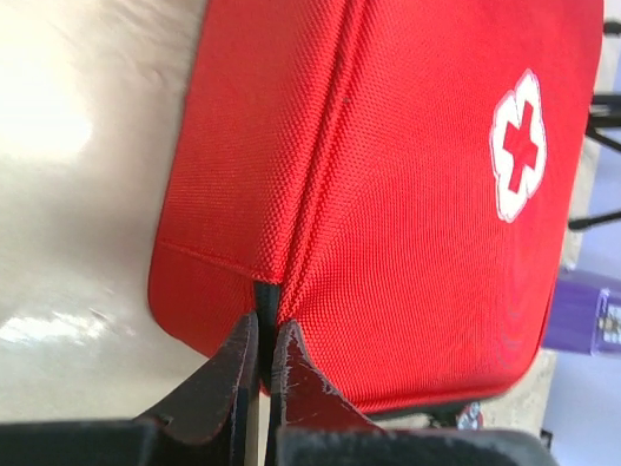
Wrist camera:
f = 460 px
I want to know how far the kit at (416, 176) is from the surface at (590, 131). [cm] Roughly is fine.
approx. 48 cm
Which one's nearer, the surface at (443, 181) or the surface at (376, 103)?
the surface at (376, 103)
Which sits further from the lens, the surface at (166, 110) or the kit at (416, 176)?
the surface at (166, 110)
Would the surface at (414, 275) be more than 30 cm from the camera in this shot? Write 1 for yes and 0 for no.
0
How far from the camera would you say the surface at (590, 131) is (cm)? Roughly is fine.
approx. 55 cm
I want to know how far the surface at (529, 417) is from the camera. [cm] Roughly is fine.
approx. 64 cm
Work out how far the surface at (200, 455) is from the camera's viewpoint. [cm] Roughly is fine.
approx. 4 cm
